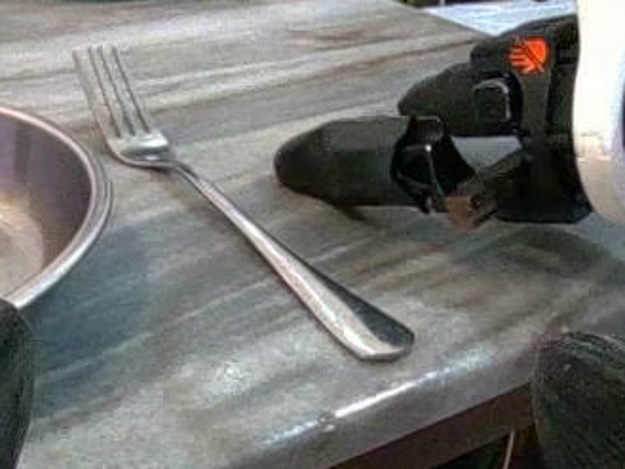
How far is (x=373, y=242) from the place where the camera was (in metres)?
0.26

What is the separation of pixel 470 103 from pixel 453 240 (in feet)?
0.16

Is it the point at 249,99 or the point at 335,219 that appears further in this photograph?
the point at 249,99

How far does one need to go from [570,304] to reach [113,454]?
14.0 cm

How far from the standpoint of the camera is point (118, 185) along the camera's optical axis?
273mm

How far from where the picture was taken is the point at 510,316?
22.5cm

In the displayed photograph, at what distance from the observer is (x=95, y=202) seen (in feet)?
0.68

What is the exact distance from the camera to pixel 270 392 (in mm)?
189

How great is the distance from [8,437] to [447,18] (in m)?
0.52

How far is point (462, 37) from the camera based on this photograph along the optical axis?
49.3 cm

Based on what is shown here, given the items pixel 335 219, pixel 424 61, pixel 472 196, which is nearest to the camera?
pixel 472 196

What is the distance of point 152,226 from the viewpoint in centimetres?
25.0

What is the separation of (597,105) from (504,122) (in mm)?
30

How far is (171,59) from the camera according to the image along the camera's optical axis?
40.4 centimetres

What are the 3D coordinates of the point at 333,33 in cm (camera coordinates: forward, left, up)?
(47.8, -1.1, 12.0)

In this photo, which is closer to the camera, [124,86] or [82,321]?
[82,321]

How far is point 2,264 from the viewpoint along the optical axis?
0.21 metres

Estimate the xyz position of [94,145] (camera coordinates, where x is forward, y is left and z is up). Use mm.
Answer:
(301, 86, 35)

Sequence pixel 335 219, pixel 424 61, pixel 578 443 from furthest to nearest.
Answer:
pixel 424 61 → pixel 335 219 → pixel 578 443

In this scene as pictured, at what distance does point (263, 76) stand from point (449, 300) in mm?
201

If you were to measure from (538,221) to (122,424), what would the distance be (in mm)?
138

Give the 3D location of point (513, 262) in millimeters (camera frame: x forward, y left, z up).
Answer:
(251, -63, -10)

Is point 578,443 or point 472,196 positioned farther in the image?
point 472,196
